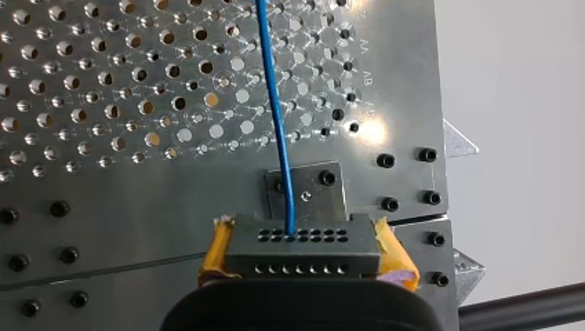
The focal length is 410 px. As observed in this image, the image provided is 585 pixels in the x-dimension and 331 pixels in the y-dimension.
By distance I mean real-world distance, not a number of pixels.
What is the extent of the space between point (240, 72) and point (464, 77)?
16.6cm

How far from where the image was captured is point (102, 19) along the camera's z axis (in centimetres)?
24.8

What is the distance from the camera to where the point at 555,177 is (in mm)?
335

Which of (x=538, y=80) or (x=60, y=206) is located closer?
(x=60, y=206)

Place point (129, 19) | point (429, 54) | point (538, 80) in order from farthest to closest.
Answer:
point (538, 80) > point (429, 54) > point (129, 19)

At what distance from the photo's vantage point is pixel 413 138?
0.28 meters

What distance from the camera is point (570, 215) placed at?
0.34 metres

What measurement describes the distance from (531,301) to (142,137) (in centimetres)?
33.5

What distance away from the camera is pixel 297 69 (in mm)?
266

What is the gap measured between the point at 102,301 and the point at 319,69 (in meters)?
0.21

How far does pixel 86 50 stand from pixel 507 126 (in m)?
0.30

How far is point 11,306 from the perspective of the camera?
0.26 metres

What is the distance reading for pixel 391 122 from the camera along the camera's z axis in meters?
0.28

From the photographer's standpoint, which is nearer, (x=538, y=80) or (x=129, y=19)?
(x=129, y=19)

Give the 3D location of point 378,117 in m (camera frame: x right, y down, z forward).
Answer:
(0.056, -0.040, 0.277)

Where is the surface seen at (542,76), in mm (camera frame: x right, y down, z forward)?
(190, -77, 318)

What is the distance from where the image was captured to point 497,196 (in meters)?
0.33
